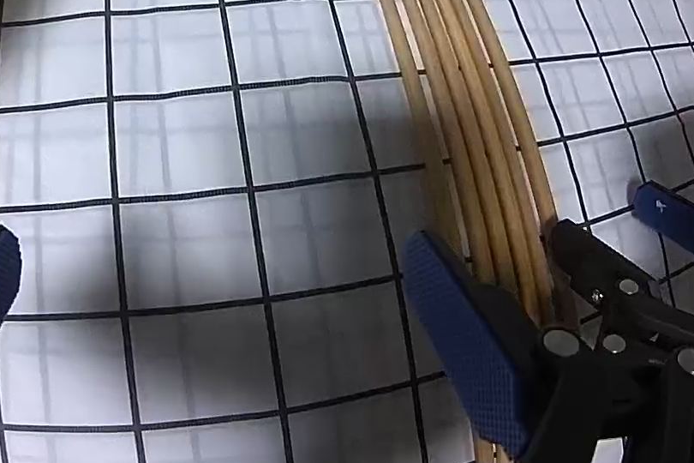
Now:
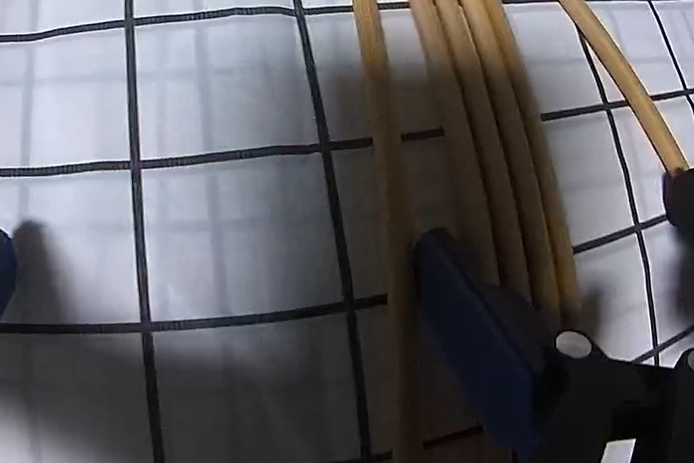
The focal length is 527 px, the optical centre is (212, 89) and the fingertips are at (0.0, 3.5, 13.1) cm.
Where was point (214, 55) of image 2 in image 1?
[298, 112]
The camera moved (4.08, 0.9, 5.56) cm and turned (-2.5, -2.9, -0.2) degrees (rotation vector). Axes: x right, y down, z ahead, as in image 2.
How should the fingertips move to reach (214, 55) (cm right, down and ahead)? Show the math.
In image 1: (298, 112)
Lens distortion: small
Corrected for the turn = (298, 112) rotated by (2.5, 2.9, 0.2) degrees = (326, 89)
Disparity in x = 326 − 214 = 112 px
Pixels from centre = 326 − 212 = 114 px
Depth = (focal length × move right − pixels from centre × move ahead) / disparity = (527 × 4.08 − 114 × 5.56) / 112 = (2150.16 − 633.84) / 112 = 1516.32 / 112 = 13.5 cm
Right of the camera = (x − centre x) × depth / focal length = (214 − 212) × 13.5 / 527 = 0.1 cm
Down from the camera = (y − centre y) × depth / focal length = (55 − 89) × 13.5 / 527 = -0.9 cm
From the fingertips = (right, down, depth) − fingertips = (0.1, -0.9, 13.5) − (0.0, 3.5, 13.1) = (0.1, -4.4, 0.4) cm
Would closing now pinch that exact spot? no
